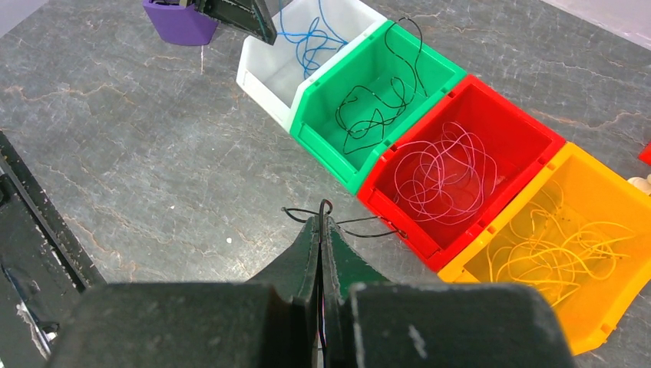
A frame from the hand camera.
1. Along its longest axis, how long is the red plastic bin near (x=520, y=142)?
approx. 176 mm
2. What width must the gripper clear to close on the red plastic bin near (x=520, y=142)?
approx. 118 mm
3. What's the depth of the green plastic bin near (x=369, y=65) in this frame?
approx. 425 mm
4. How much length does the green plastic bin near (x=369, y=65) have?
approx. 178 mm
